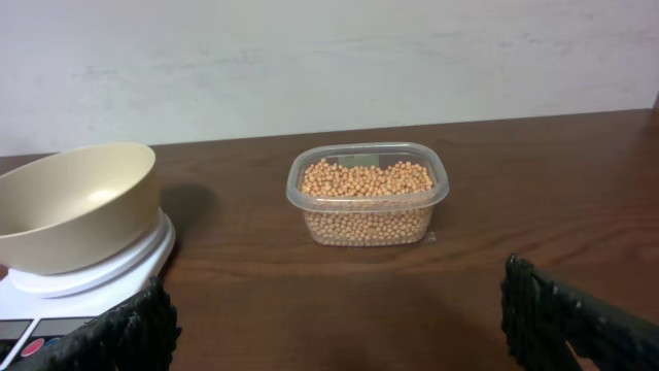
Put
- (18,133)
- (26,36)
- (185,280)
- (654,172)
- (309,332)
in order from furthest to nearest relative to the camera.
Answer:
1. (18,133)
2. (26,36)
3. (654,172)
4. (185,280)
5. (309,332)

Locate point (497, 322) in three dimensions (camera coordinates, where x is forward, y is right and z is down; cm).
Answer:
(8.7, 4.5, 3.6)

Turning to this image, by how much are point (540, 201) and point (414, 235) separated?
0.578ft

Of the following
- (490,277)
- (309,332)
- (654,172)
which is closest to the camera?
(309,332)

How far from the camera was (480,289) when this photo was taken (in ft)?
0.969

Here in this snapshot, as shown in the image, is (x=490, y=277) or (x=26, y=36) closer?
(x=490, y=277)

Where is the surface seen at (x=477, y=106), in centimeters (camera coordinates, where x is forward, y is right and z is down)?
(58.3, 26.5, -13.5)

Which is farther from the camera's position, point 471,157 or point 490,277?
point 471,157

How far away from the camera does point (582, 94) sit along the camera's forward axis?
1.870 feet

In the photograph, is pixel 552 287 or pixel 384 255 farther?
pixel 384 255

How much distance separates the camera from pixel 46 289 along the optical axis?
29.2 centimetres

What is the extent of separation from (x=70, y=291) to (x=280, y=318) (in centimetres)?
18.8

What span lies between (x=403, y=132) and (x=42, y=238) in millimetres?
500

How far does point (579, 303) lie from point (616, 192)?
44.1 cm

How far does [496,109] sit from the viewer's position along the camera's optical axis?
58.5 centimetres

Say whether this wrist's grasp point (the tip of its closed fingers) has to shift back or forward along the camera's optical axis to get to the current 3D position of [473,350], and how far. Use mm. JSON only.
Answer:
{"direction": "forward", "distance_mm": 154}

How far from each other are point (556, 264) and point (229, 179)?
1.367ft

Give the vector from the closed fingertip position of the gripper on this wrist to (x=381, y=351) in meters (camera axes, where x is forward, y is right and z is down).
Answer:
(0.160, 0.042, 0.094)

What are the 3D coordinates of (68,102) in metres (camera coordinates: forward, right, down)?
(0.593, -0.462, -0.146)

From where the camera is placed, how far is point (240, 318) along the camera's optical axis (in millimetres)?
291

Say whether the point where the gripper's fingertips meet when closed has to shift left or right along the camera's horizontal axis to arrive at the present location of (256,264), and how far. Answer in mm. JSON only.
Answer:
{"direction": "left", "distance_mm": 72}

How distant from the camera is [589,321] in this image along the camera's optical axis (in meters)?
0.064

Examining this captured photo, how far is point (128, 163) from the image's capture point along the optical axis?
0.383m

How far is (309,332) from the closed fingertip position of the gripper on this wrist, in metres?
0.200

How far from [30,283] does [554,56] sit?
2.443 ft

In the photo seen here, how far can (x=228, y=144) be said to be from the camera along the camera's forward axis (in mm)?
607

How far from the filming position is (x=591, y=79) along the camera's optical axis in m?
0.558
